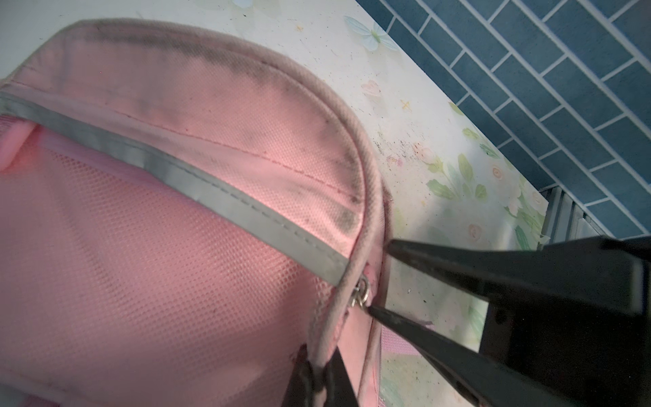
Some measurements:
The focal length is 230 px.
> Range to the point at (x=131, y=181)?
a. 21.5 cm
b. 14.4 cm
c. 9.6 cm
c
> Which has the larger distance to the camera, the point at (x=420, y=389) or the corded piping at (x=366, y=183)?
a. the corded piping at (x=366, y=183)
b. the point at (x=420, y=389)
b
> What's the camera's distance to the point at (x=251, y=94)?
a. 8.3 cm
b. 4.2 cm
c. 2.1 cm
a
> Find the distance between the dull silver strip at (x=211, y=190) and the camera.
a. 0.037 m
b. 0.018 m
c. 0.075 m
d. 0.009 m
c
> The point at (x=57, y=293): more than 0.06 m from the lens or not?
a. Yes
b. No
a
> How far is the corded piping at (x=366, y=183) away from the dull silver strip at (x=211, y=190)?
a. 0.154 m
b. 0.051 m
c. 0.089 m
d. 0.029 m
b
